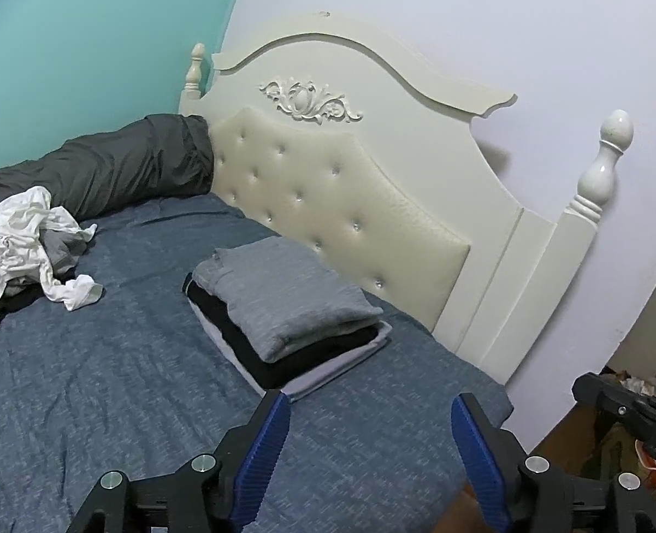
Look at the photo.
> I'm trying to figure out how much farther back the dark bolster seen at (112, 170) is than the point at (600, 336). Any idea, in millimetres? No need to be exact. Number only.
356
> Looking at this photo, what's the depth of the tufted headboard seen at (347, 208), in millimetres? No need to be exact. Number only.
769
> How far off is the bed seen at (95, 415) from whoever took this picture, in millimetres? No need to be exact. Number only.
391
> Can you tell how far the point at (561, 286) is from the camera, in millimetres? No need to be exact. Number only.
490
